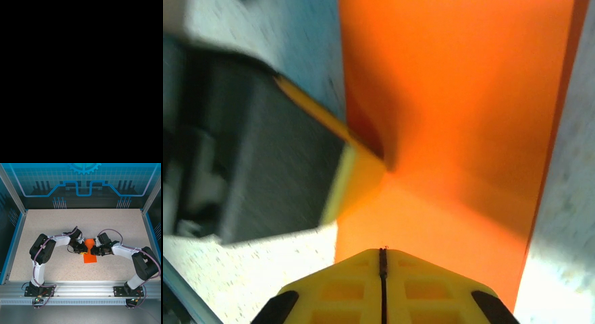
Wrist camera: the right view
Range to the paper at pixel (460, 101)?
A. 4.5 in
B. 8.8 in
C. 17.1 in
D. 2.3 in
A. 4.5 in

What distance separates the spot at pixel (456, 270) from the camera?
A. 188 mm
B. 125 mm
B. 125 mm

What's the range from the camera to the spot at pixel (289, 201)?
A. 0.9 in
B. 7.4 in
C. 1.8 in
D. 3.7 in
D. 3.7 in

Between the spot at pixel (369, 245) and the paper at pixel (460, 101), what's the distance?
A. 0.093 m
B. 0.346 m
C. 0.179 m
A. 0.093 m

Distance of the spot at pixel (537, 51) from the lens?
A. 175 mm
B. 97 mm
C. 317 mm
B. 97 mm

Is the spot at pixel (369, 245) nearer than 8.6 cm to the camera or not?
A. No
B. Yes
A. No

